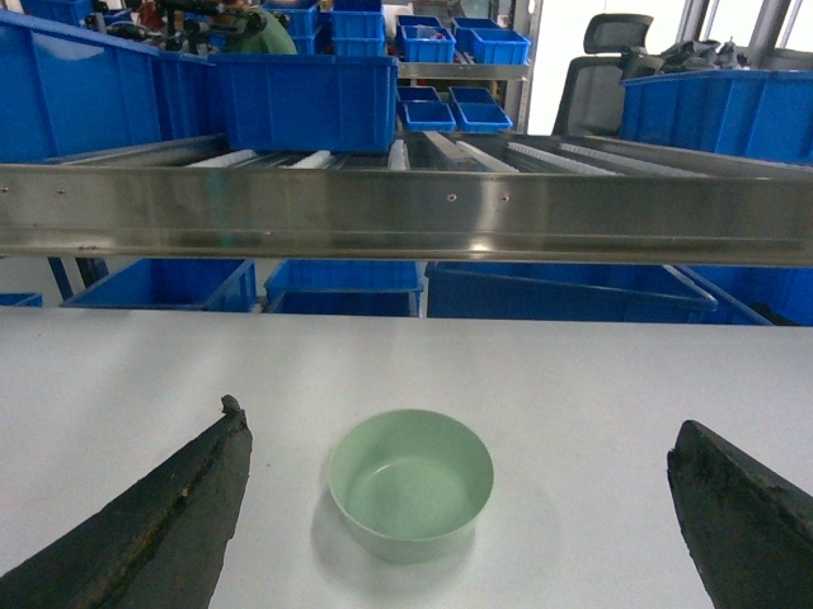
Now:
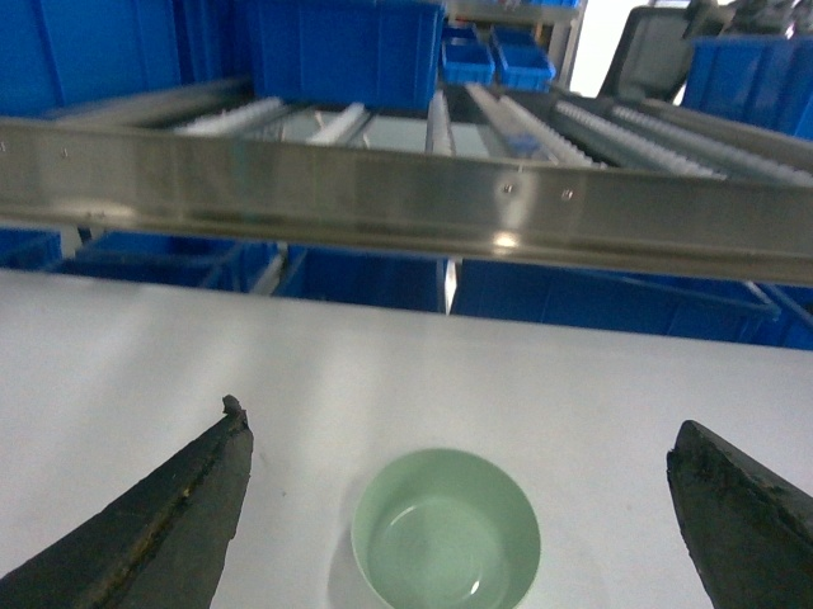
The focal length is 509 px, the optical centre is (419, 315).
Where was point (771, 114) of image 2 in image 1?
[693, 138]
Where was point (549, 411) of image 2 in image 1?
[506, 386]
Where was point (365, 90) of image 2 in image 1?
[330, 138]
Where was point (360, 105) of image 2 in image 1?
[326, 152]
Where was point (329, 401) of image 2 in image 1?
[307, 391]
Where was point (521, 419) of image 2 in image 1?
[481, 394]
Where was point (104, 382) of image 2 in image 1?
[100, 389]
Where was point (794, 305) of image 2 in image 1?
[729, 297]
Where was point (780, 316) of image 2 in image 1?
[719, 307]
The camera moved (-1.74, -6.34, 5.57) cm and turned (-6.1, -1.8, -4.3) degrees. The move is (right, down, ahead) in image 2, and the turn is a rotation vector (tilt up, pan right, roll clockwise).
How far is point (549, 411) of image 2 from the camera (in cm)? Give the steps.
In image 1: (506, 386)
Lens distortion: small
Without the rotation = (506, 386) rotated by (6.1, 1.8, 4.3) degrees = (518, 339)
Disparity in y = 339 - 411 = -72 px
Pixels from centre = 339 - 315 = 24 px
Depth = (focal length * move down - pixels from centre * move ahead) / disparity = (509 * (-6.34) - 24 * 5.57) / (-72) = (-3227.06 - 133.68) / (-72) = -3360.74 / (-72) = 46.7 cm
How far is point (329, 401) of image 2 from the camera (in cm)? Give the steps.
In image 1: (307, 391)
Lens distortion: small
Without the rotation = (307, 391) rotated by (6.1, 1.8, 4.3) degrees = (321, 328)
Disparity in y = 328 - 401 = -73 px
Pixels from centre = 328 - 315 = 13 px
Depth = (focal length * move down - pixels from centre * move ahead) / disparity = (509 * (-6.34) - 13 * 5.57) / (-73) = (-3227.06 - 72.41) / (-73) = -3299.47 / (-73) = 45.2 cm
